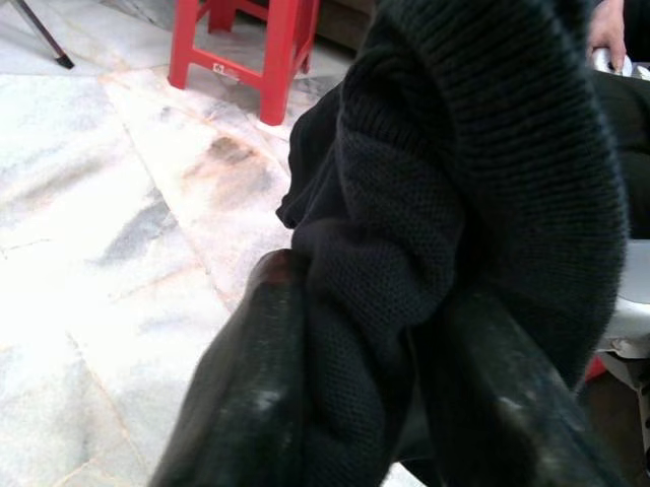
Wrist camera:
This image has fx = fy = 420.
measured depth of the spot at pixel (421,108): 0.061 metres.
the spot at pixel (333,262) depth (from camera): 0.066 metres.
3D distance between the spot at pixel (369,56) and the spot at pixel (495,198): 0.029 metres.
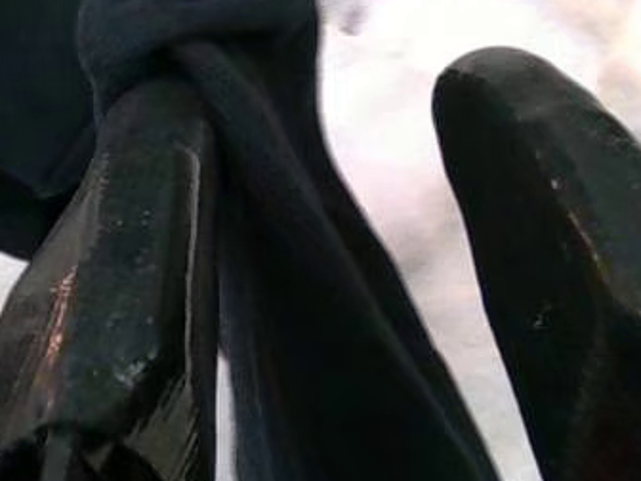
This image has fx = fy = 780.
measured depth of the spot at pixel (88,18): 0.089 metres.
the spot at pixel (229,84) depth (from camera): 0.083 metres.
3D distance between the spot at pixel (88,18) and the spot at pixel (229,84): 0.021 metres.
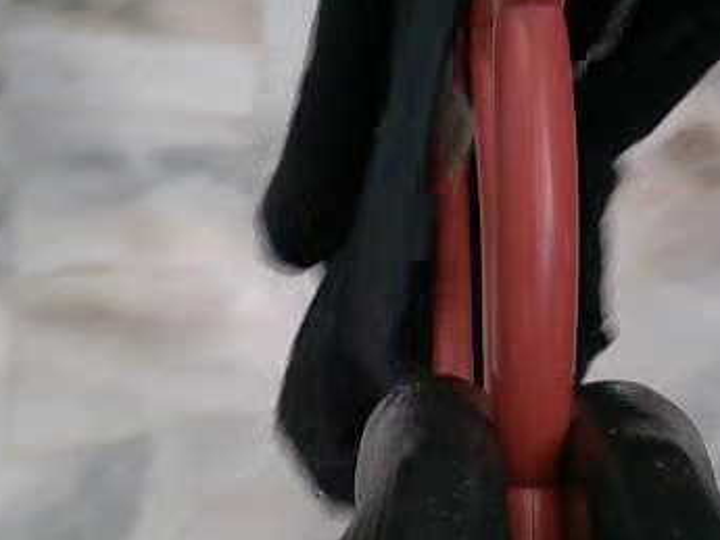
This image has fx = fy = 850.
measured depth of the spot at pixel (706,259): 0.935 metres.
the spot at pixel (201,309) depth (from camera): 0.904 metres.
3D distance between the spot at pixel (706,259) and the spot at pixel (42,443): 0.736 metres.
